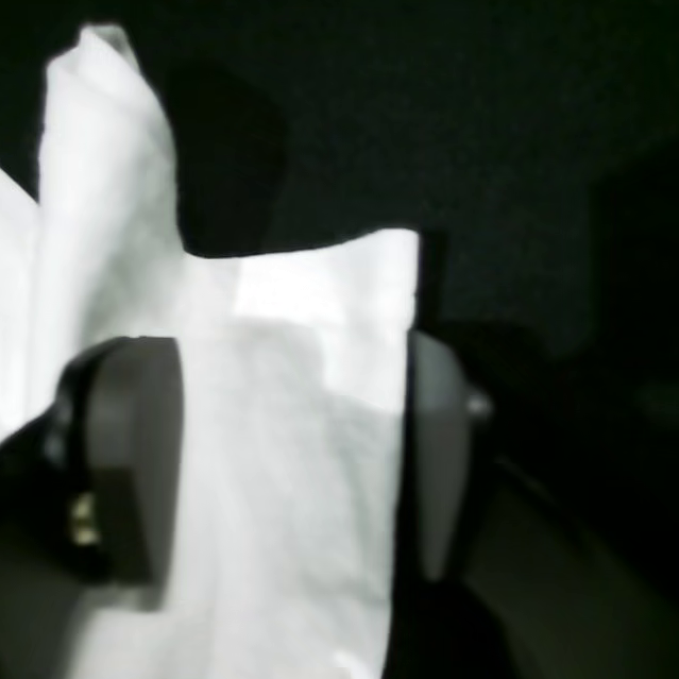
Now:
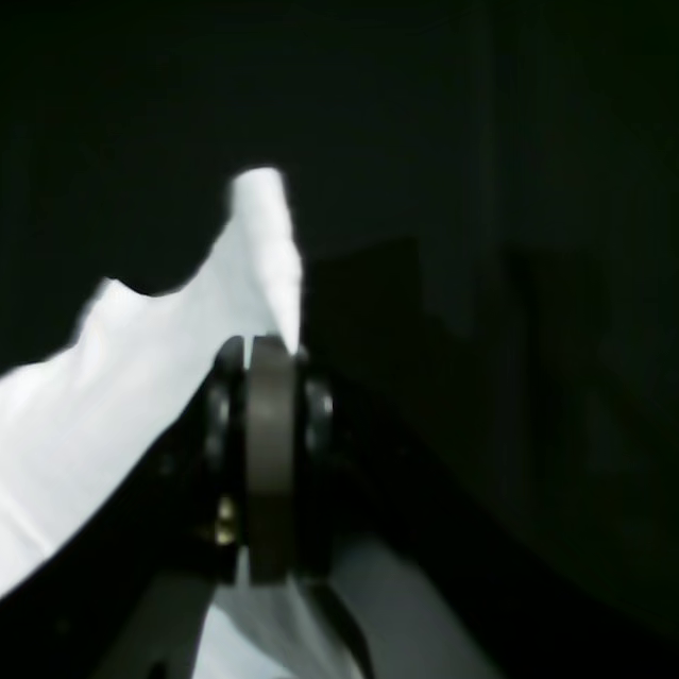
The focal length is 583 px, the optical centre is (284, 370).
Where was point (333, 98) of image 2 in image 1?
out of view
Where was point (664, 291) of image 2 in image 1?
out of view
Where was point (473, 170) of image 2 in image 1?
out of view
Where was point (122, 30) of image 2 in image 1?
out of view
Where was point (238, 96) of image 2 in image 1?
out of view
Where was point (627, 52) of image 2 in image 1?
out of view
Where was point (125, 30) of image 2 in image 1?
out of view
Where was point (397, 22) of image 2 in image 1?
out of view
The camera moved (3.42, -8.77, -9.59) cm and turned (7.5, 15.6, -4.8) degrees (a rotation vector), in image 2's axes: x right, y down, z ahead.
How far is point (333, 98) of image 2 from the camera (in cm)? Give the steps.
Match in image 1: out of view, so can't triangulate
Depth by eye ≈ 24.9 cm
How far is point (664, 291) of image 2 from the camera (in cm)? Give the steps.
Match in image 1: out of view, so can't triangulate
Depth by eye ≈ 21.2 cm
